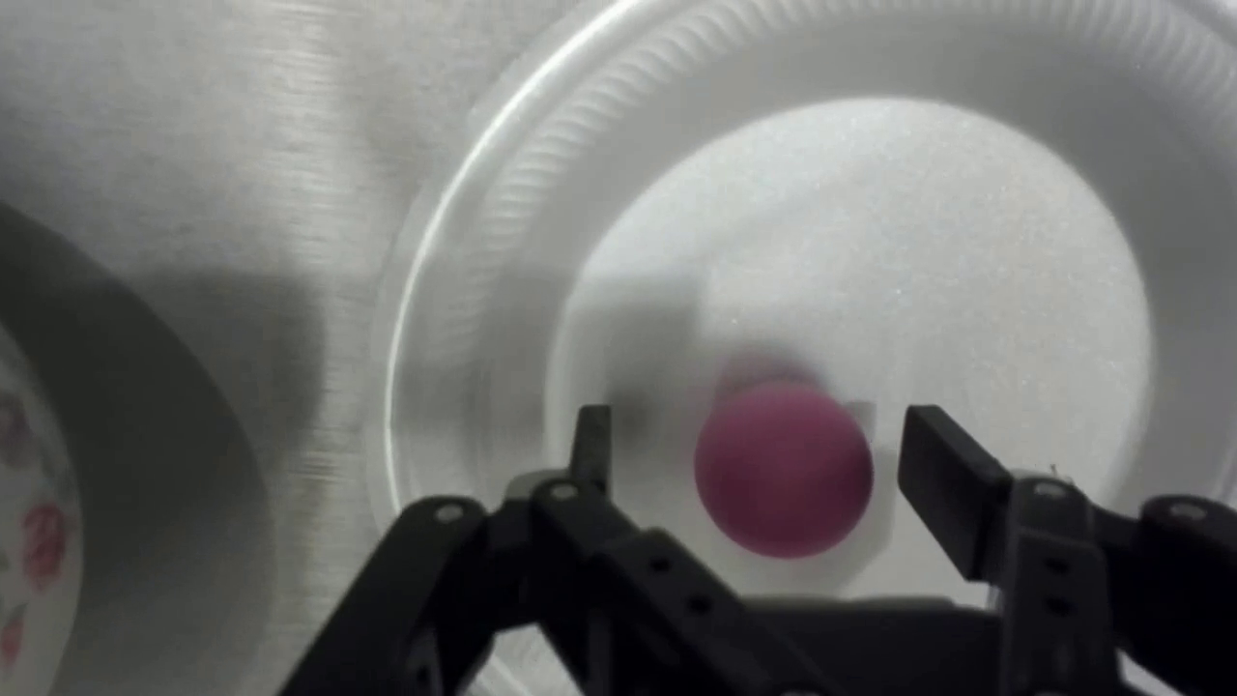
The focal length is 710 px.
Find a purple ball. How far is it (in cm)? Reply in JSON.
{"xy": [784, 455], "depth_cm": 15.9}
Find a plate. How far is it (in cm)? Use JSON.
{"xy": [877, 199], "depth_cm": 16.8}
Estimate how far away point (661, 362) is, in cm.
17.8
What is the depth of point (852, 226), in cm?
17.0
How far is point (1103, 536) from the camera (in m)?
0.12
